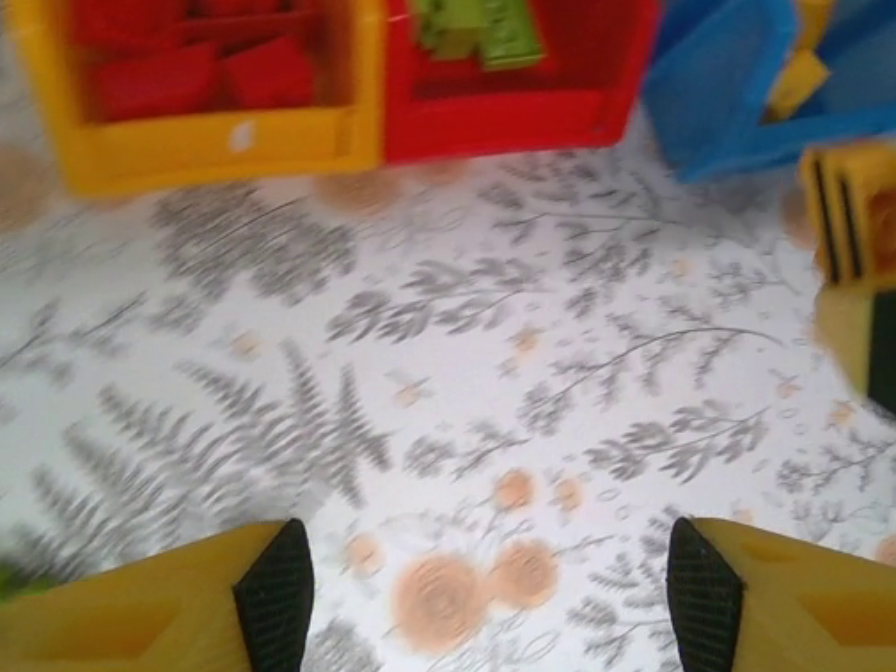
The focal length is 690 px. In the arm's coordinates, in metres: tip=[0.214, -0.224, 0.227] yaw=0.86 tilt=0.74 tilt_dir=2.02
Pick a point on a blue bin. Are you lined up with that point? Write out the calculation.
Blue bin: at (710, 59)
Spot straight below the gripper: (315, 483)
Gap right in the image ≈ 0.159 m
Gap up in the image ≈ 0.183 m
Image right, in the arm's axes = (cos(yaw), sin(yaw)) = (cos(0.86), sin(0.86)) = (0.652, 0.758)
Image up, in the arm's axes = (-sin(yaw), cos(yaw)) = (-0.758, 0.652)
Move = gap right × image right + gap up × image up = 0.159 × (0.652, 0.758) + 0.183 × (-0.758, 0.652) = (-0.035, 0.240) m
Goal = tip + move = (0.214, -0.224) + (-0.035, 0.240) = (0.179, 0.016) m
Length of the move = √((-0.035)² + 0.240²) = 0.243 m
Lined up (within 0.02 m)? 0.243 ≥ 0.02, so no
